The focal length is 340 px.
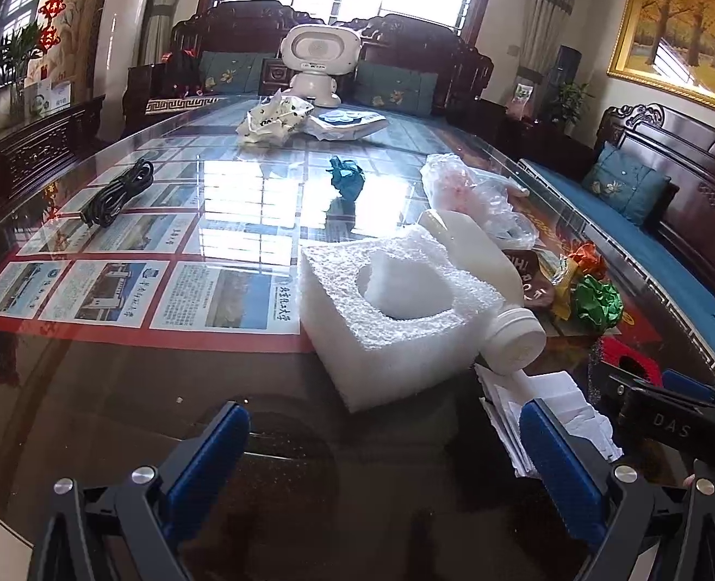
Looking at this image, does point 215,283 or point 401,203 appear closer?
point 215,283

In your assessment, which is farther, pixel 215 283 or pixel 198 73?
pixel 198 73

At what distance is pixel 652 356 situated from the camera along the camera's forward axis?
24.5 cm

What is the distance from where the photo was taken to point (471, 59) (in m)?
1.742

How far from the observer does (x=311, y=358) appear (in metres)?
0.184

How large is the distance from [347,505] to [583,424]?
13.8cm

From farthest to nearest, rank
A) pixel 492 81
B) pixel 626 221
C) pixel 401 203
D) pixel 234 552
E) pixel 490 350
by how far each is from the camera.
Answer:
pixel 492 81 > pixel 626 221 > pixel 401 203 > pixel 490 350 > pixel 234 552

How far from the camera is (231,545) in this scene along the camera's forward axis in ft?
0.319

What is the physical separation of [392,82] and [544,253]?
189.8cm

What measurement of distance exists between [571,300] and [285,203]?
0.296 metres

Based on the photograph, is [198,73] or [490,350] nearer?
[490,350]

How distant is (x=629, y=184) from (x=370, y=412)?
68.17 inches

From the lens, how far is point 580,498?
0.058m

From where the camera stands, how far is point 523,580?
9.3 cm

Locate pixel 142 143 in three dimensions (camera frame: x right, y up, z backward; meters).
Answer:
(-0.398, 0.273, -0.478)

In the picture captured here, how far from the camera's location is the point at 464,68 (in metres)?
1.787

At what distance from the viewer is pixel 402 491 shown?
5.13 inches

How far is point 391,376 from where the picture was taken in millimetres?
146

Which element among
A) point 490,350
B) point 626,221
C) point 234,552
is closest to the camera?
point 234,552

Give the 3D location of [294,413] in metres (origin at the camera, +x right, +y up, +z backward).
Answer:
(-0.032, -0.060, -0.155)

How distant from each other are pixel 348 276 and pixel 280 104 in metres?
0.514

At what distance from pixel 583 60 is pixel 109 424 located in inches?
106.19

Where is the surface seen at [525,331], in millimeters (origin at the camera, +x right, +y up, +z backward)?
(92, -22, -166)
